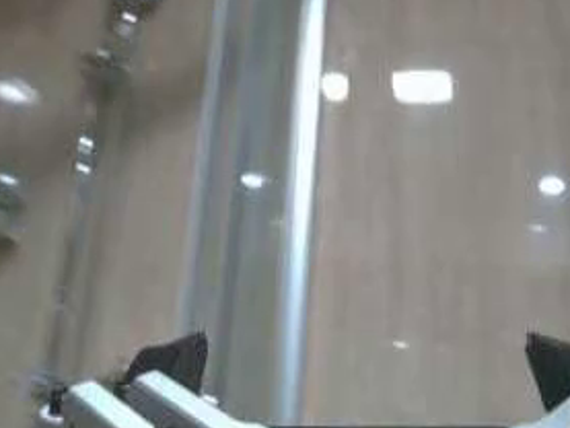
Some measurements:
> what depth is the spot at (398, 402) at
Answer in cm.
About 130.4 cm from the camera.
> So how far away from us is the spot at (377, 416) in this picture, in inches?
About 51.7 in from the camera.
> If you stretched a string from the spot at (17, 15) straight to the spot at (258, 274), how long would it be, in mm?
Looks like 926 mm.
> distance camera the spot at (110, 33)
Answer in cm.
Its depth is about 160.2 cm.
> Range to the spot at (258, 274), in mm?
Roughly 1218 mm from the viewpoint.
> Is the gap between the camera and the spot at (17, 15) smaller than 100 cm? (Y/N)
N
